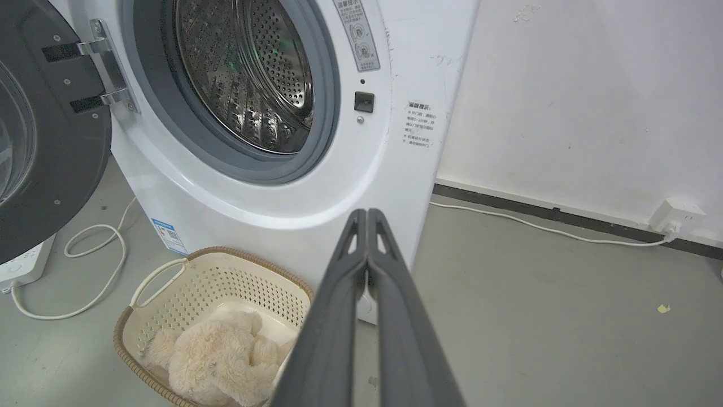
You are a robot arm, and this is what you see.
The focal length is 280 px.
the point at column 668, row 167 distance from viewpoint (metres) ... 0.680
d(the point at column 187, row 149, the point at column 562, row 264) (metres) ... 0.937
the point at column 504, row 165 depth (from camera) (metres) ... 0.828
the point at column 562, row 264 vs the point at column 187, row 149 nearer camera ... point at column 187, row 149
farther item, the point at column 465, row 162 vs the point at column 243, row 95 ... point at column 465, row 162
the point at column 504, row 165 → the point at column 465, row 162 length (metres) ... 0.114
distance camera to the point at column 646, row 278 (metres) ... 0.707
